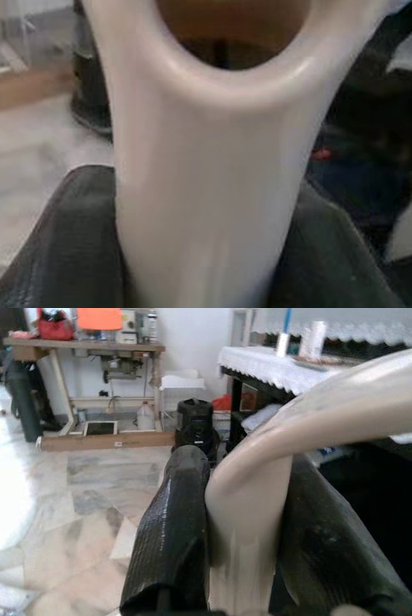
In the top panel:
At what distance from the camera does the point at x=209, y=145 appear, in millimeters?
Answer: It's about 60 mm away.
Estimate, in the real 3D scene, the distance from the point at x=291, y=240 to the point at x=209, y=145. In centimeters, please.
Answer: Somewhere around 2.5 cm.
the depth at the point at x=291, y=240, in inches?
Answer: 3.1 in from the camera.
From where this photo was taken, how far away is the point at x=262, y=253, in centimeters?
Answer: 7.1 cm.
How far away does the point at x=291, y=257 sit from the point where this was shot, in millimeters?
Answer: The point at x=291, y=257 sits about 77 mm away.
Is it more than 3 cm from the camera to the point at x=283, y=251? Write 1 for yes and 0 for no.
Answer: 1
